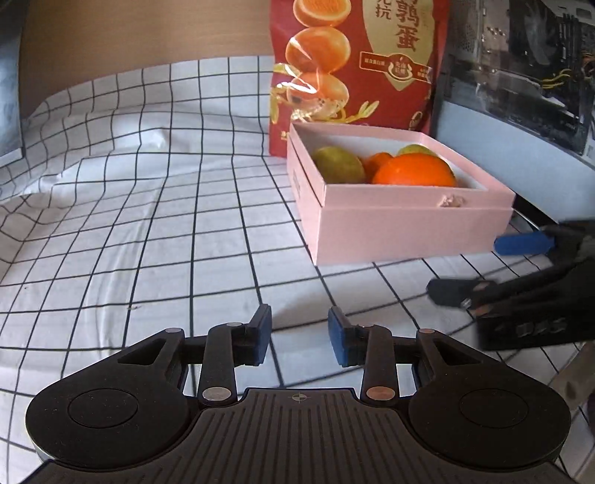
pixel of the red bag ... column 353, row 67
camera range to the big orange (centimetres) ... 20
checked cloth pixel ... column 149, row 223
